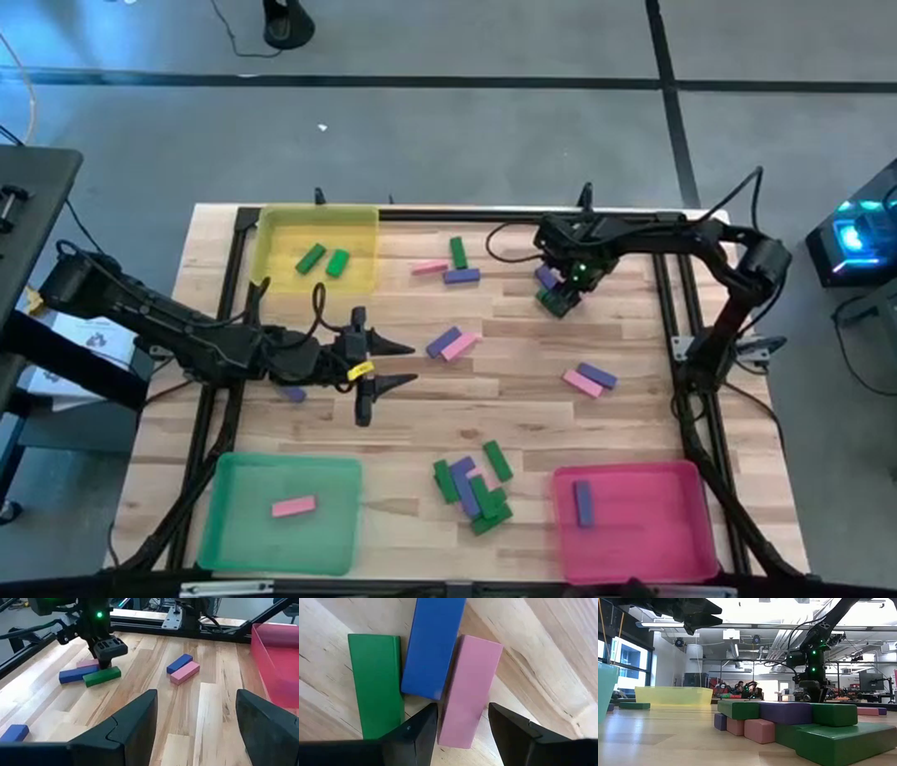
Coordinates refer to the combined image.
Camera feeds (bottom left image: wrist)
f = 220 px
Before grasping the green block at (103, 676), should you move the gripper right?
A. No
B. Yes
A
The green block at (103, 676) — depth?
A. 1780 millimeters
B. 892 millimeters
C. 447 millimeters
C
